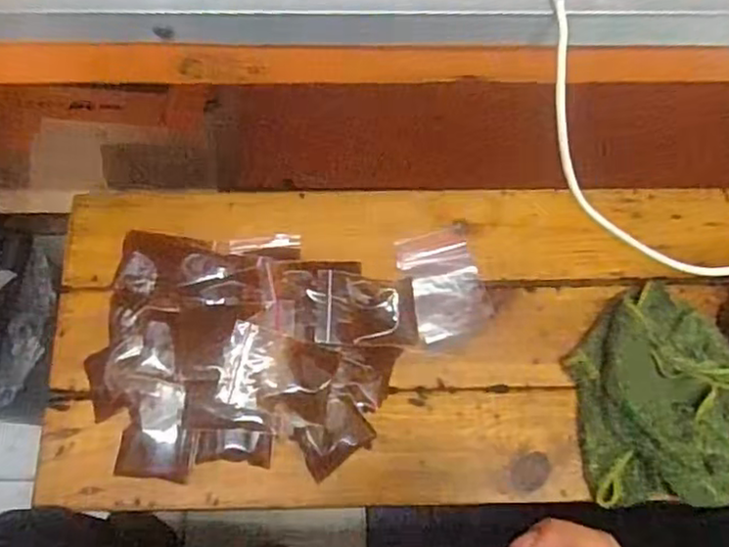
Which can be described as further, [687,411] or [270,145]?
[270,145]

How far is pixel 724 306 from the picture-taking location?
0.638 m

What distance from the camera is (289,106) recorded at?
2.411ft

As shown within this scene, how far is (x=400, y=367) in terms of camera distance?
619 mm

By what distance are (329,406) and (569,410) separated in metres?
0.210

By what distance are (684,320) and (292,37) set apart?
1.505ft

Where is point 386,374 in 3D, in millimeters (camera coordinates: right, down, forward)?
(18, 88, 616)

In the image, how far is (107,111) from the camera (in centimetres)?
68.3

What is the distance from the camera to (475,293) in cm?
64.0

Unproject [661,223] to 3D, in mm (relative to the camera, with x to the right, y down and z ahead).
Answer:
(302, -53, 696)

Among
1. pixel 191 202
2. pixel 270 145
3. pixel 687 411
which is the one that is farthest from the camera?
pixel 270 145

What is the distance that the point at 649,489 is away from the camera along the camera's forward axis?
0.587 metres

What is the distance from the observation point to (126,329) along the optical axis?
614mm

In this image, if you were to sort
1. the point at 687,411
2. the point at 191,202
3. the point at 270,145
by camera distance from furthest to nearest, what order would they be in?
the point at 270,145
the point at 191,202
the point at 687,411

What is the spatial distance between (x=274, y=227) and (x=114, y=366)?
0.622 feet

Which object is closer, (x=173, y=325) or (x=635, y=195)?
(x=173, y=325)

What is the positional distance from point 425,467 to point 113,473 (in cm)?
26.5

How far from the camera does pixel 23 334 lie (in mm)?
825

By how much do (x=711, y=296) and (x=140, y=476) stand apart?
54.3cm

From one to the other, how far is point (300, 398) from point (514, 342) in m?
0.201

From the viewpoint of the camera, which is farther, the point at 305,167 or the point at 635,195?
the point at 305,167

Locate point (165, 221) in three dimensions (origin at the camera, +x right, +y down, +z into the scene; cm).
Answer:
(-19.4, -5.2, 64.9)

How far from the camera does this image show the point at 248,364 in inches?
22.86
